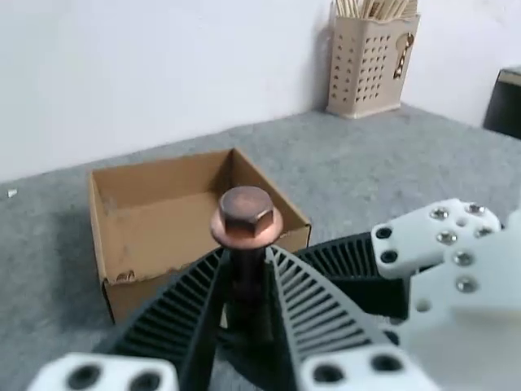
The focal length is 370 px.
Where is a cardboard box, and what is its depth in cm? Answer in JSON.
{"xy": [152, 208], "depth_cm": 38.4}
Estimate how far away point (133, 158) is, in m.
0.487
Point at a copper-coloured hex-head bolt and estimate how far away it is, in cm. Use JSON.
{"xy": [247, 221], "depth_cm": 10.1}
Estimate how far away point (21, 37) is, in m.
0.370
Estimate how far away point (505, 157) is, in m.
0.535
